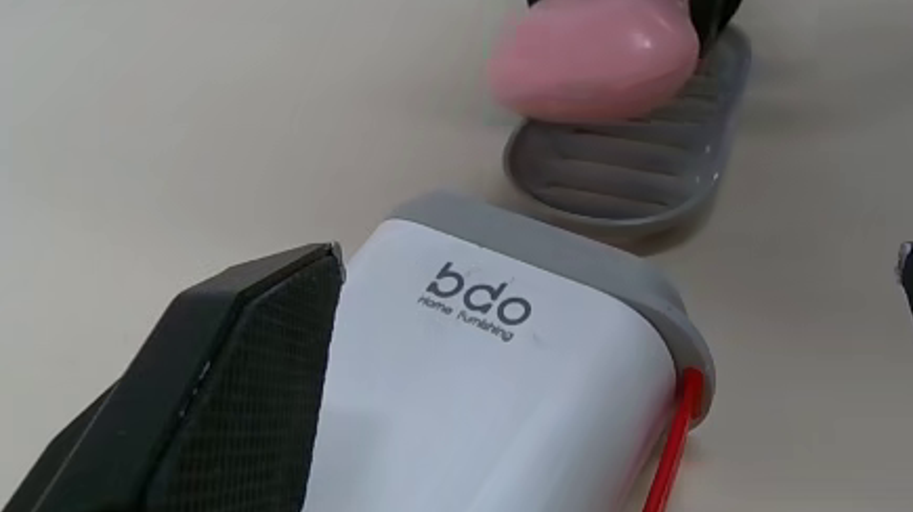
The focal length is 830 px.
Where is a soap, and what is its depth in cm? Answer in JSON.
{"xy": [603, 40], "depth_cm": 16.6}
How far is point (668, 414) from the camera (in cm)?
14.3
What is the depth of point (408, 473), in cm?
12.6
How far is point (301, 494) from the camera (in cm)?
8.8
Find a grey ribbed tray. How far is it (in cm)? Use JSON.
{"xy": [632, 145], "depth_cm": 20.1}
